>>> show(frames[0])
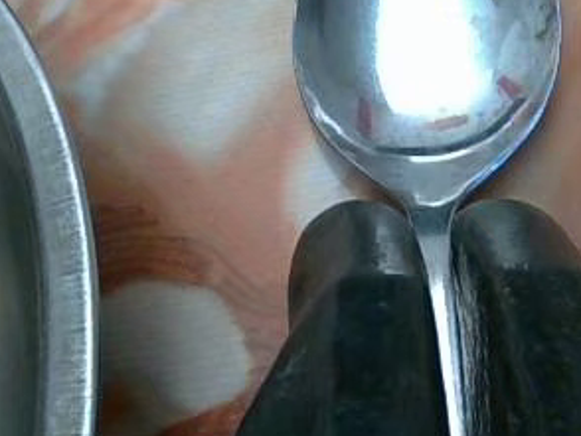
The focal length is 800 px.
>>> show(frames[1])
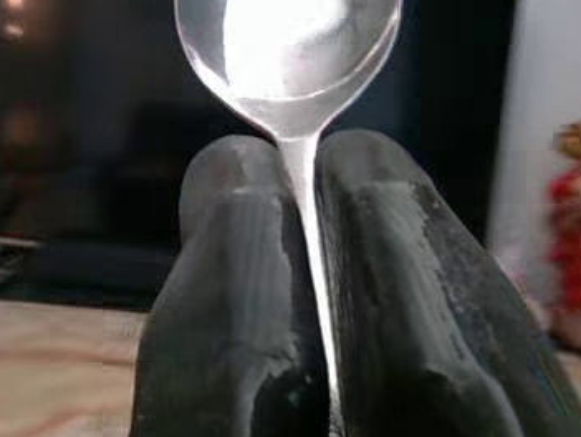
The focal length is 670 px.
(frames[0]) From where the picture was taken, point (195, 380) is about 10 cm away.
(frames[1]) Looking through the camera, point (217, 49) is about 11 cm away.
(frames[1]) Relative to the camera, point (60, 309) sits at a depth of 74 cm.
